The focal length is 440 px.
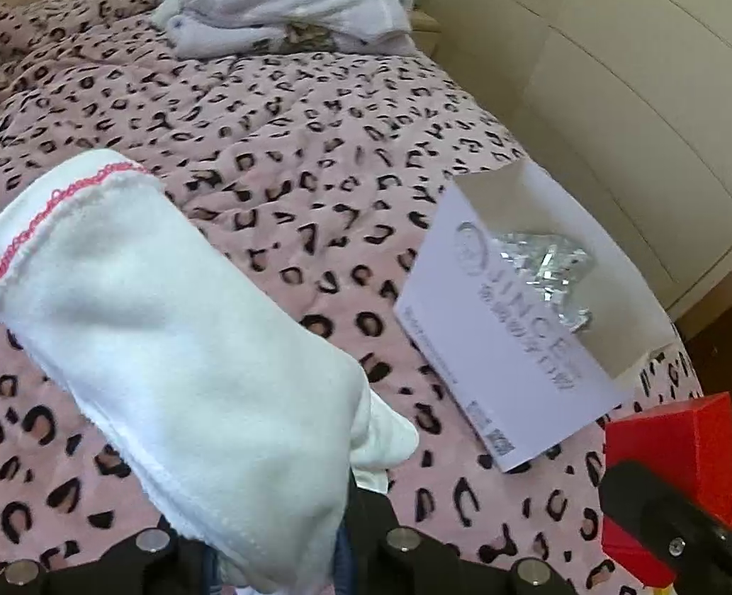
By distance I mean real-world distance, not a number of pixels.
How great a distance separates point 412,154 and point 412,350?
0.33 m

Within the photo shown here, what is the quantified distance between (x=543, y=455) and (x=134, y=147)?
62.7 cm

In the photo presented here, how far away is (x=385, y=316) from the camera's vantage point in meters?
0.44

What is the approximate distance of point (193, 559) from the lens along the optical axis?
0.07 m

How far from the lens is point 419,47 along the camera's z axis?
4.900ft

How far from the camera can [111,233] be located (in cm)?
6.2

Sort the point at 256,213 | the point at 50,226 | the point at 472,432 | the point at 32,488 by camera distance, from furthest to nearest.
the point at 256,213 > the point at 472,432 > the point at 32,488 > the point at 50,226

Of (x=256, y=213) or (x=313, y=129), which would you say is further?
(x=313, y=129)

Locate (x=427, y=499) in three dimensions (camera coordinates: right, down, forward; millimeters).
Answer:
(58, 167, 337)

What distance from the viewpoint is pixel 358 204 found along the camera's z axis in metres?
0.53

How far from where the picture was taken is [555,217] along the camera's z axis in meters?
0.36

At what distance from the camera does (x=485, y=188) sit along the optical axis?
1.128 feet

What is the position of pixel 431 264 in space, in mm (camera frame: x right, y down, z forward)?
(56, -28, 368)

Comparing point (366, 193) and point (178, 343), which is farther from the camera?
point (366, 193)

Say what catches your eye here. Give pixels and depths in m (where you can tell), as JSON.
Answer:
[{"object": "cream wall", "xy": [609, 48]}, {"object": "red box", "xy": [673, 473]}, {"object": "white cloth glove", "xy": [177, 360], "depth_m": 0.065}]

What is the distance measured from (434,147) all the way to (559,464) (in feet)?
1.58

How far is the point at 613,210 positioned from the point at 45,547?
1388 millimetres

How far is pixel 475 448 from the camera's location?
0.38 metres
